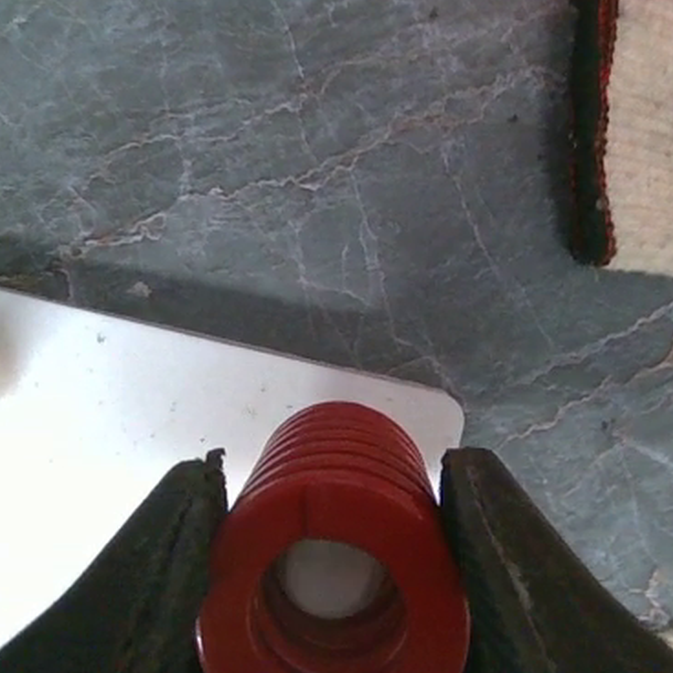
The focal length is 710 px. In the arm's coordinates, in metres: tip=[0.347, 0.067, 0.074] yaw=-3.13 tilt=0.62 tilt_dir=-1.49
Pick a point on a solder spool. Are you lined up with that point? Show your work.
Solder spool: pixel (339, 492)
Spot straight below the gripper: (318, 492)
Error right in the picture ≈ 0.004 m
Error up in the picture ≈ 0.004 m
Picture right, in the arm's axes = (cos(yaw), sin(yaw)) = (cos(-3.13), sin(-3.13)) = (-1.000, -0.012)
Picture up, in the arm's axes = (-sin(yaw), cos(yaw)) = (0.012, -1.000)
Move = error right × picture right + error up × picture up = 0.004 × (-1.000, -0.012) + 0.004 × (0.012, -1.000) = (-0.004, -0.004) m
New position = tip + move = (0.347, 0.067) + (-0.004, -0.004) = (0.343, 0.063) m
Distance to move = √((-0.004)² + (-0.004)²) = 0.006 m
Lined up (within 0.02 m)? 0.006 < 0.02, so yes
